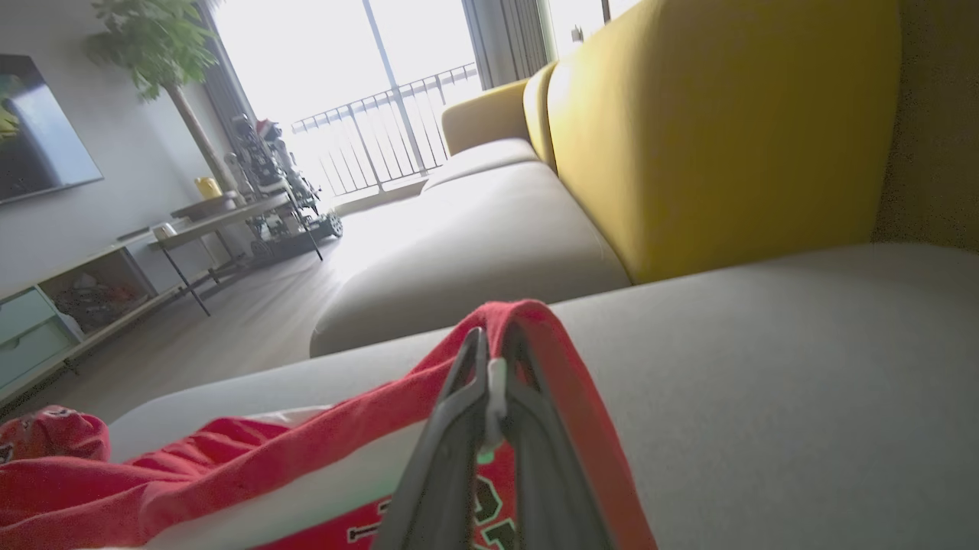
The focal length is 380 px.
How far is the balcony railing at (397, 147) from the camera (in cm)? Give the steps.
True size ≈ 80.0 cm
Edges: (379, 93), (409, 182)
Size in the image = √((409 - 379)² + (182 - 93)²) = 94 px
Distance = focal length × true size / size in the image = 380 × 80.0 / 94 = 323.4 cm
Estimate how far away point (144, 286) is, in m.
2.082
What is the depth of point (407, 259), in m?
0.761
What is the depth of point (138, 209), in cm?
241.1
